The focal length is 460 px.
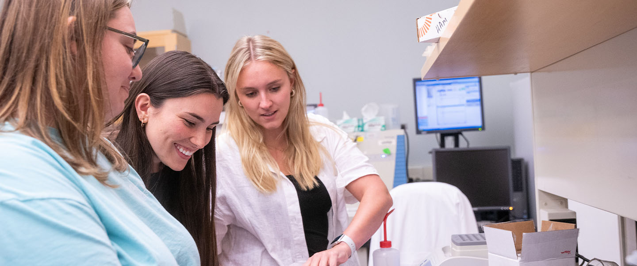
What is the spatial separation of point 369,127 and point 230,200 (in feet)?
6.39

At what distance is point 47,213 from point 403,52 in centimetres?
344

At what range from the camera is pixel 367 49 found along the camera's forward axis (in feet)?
12.1

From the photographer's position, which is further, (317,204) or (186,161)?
(317,204)

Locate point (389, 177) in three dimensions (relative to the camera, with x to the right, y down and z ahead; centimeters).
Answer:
(45, 28, 286)

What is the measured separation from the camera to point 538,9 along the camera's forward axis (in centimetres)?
57

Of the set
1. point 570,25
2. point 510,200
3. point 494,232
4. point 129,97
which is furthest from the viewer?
point 510,200

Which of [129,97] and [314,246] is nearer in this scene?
[129,97]

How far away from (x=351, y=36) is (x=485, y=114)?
1.22m

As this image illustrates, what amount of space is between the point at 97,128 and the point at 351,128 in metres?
2.61

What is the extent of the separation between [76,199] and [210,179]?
75 cm

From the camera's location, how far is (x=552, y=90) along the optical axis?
1.14 meters

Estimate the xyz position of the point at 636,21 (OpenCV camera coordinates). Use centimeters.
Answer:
(49, -17, 70)

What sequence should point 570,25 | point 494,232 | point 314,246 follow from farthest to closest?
point 314,246, point 494,232, point 570,25

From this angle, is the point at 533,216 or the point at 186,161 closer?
the point at 186,161

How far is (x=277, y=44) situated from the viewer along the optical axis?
54.9 inches

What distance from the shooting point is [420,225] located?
1930 millimetres

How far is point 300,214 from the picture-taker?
4.33ft

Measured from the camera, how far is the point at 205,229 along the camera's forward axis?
1174 millimetres

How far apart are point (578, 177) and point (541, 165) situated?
291 mm

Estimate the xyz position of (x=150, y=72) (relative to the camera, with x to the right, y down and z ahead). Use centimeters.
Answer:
(-41, -15, 111)

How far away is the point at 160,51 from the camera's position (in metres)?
3.61

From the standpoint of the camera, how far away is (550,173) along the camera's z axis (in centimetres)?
122
